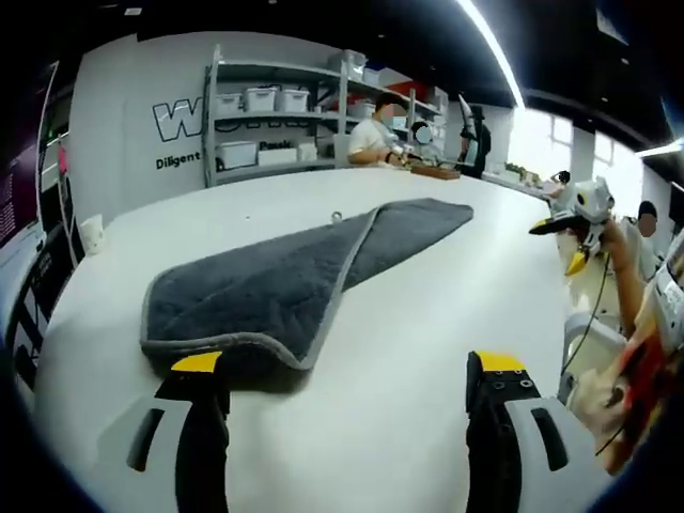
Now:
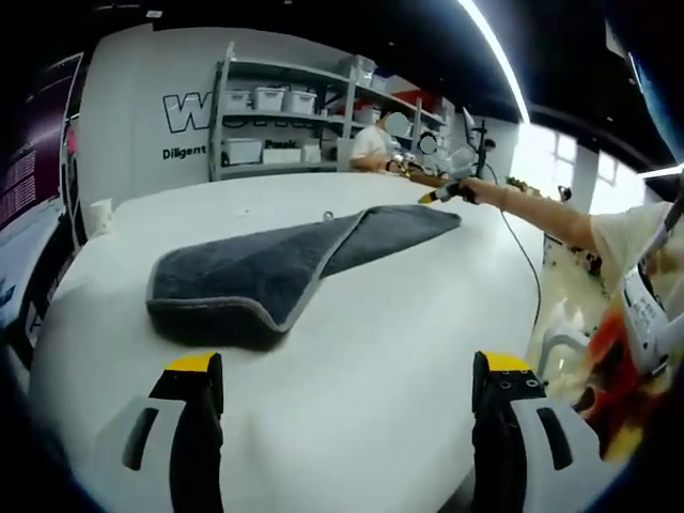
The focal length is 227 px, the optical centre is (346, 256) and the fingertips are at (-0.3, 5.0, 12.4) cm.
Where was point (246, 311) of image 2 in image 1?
[259, 349]
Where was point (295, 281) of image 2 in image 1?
[314, 300]
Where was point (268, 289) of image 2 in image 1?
[283, 313]
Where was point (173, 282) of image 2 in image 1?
[170, 312]
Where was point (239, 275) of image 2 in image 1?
[247, 298]
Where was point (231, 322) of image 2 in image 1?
[242, 361]
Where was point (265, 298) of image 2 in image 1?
[281, 327]
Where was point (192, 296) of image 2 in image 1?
[193, 334]
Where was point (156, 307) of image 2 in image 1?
[152, 350]
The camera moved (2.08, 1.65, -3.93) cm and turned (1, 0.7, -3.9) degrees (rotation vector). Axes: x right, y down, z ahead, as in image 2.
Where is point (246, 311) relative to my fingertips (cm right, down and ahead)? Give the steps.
Match in image 1: (259, 349)
Lens distortion: too large to triangulate
Estimated depth ≈ 18.7 cm
Right of the camera ≈ -9.1 cm
Down from the camera ≈ 5.0 cm
Offset = (right, down, depth) − fingertips = (-9.1, 5.0, 18.7) − (-0.3, 5.0, 12.4) = (-8.8, 0.0, 6.3) cm
Would closing now pinch that exact spot? no
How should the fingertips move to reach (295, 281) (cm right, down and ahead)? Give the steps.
Match in image 1: (314, 300)
Lens distortion: small
With the camera's turn undone = (314, 300) rotated by (-1, -0.7, 3.9) degrees = (308, 302)
Disparity in y = 302 − 281 = 21 px
Pixels from centre = 302 − 256 = 46 px
Depth = (focal length × move down − pixels from centre × move ahead) / disparity = (227 × 1.65 − 46 × (-3.93)) / 21 = (374.55 − (-180.78)) / 21 = 555.33 / 21 = 26.4 cm
Right of the camera ≈ -6.1 cm
Down from the camera ≈ 3.0 cm
Offset = (right, down, depth) − fingertips = (-6.1, 3.0, 26.4) − (-0.3, 5.0, 12.4) = (-5.8, -2.0, 14.0) cm
Would closing now pinch that exact spot? no
